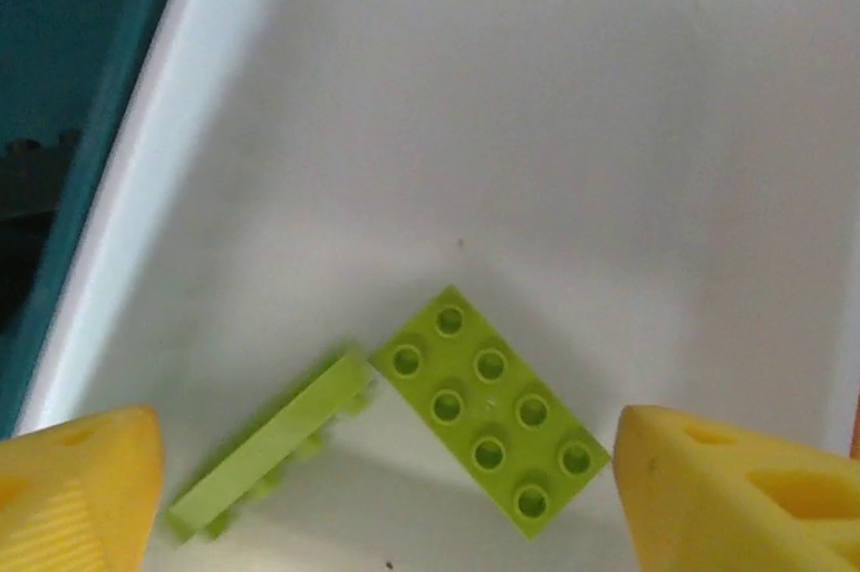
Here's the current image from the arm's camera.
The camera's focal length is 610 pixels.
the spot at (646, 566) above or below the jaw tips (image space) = Below.
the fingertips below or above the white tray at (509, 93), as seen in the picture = Below.
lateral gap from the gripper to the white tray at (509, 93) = 4.1 centimetres to the right.
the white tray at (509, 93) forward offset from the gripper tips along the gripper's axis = 12.8 centimetres.
